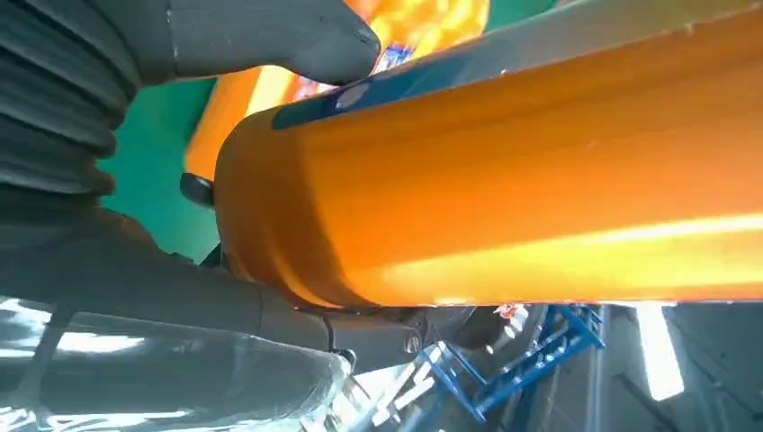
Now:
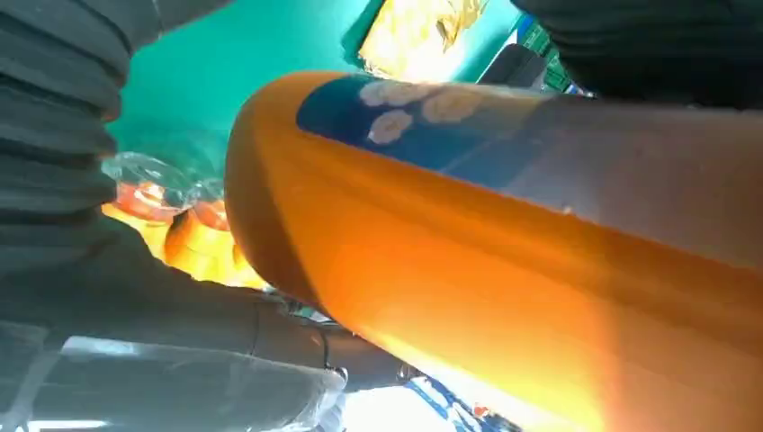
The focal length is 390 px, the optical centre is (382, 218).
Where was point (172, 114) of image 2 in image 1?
out of view
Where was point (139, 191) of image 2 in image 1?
out of view
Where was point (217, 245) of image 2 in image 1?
out of view
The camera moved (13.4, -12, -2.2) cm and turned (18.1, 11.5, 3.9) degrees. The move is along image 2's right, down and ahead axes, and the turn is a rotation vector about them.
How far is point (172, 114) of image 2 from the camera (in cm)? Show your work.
In image 1: out of view, so can't triangulate
Estimated depth ≈ 28.5 cm
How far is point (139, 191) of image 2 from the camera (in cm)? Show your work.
In image 1: out of view, so can't triangulate
Estimated depth ≈ 25.6 cm
